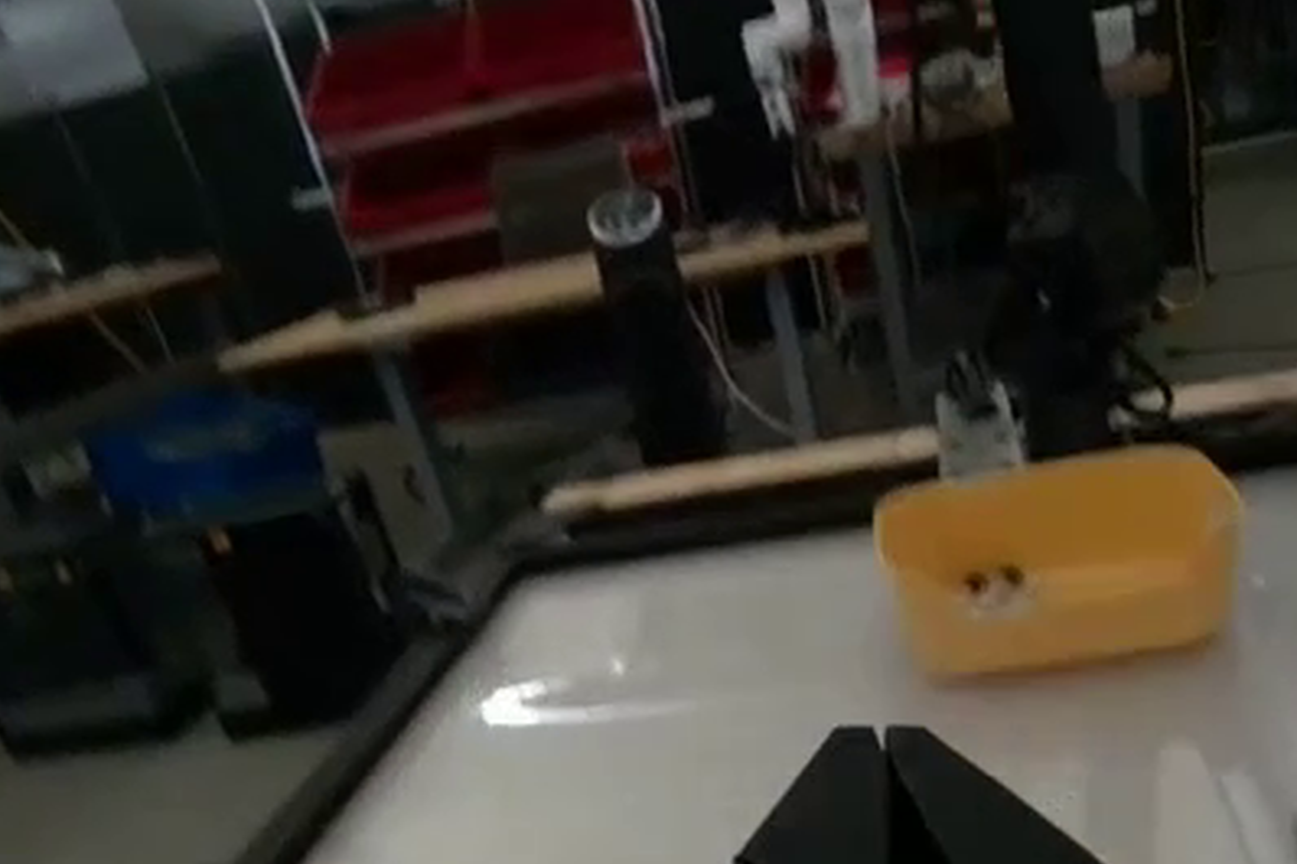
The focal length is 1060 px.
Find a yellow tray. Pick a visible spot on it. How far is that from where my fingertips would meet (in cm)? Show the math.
Where the fingertips would meet: pixel (874, 774), depth: about 11.0 cm
Yellow tray: pixel (1063, 559), depth: about 52.1 cm
Forward = object depth - fingertip depth = 52.1 - 11.0 = 41.1 cm
Right of the fingertips: about 13.2 cm
Down from the fingertips: about -3.4 cm
Straight-line distance = sqrt(forward^2 + right^2 + down^2) = sqrt(41.1^2 + 13.2^2 + (-3.4)^2) = 43.3 cm
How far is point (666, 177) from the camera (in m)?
3.497
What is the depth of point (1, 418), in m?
3.303
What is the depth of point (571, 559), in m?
0.696
